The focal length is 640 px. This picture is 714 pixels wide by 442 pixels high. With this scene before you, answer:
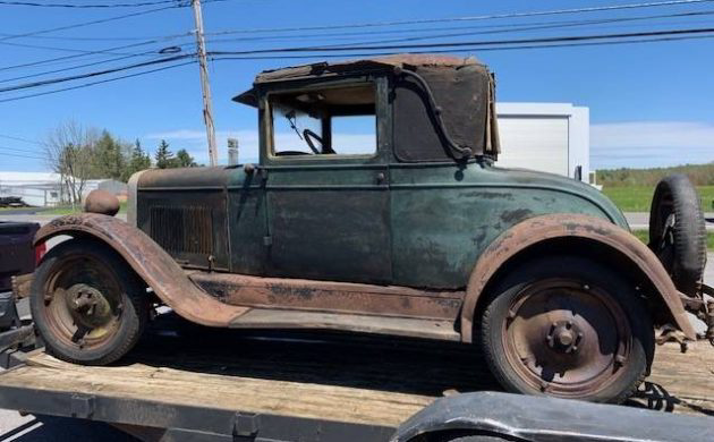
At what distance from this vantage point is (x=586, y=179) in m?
26.3

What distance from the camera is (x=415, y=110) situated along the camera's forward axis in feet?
11.5

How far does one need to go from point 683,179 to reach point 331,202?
187 centimetres

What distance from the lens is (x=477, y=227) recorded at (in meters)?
3.35

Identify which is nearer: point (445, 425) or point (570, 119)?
point (445, 425)

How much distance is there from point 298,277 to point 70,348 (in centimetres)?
143

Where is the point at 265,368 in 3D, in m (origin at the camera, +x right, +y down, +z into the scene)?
(-0.53, 0.86, 3.72)

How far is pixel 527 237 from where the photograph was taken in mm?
3045

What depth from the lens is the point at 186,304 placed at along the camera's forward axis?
3.63m

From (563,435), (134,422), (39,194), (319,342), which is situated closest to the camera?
(563,435)

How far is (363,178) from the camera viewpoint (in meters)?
3.55

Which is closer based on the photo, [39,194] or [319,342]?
[319,342]

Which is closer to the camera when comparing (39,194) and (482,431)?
(482,431)

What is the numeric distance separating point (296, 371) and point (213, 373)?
47cm

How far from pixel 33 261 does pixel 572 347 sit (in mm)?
4579

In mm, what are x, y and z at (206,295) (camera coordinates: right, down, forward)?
(-914, 452, 3883)

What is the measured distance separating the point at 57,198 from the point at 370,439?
67.8 metres

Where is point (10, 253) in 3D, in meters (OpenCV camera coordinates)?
(-2.89, 0.27, 5.32)

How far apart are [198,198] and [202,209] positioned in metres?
0.07

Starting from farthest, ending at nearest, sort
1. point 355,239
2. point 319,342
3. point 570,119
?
point 570,119 → point 319,342 → point 355,239

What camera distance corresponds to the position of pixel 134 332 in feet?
12.2

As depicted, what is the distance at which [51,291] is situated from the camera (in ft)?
12.8

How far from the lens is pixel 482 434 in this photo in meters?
2.41
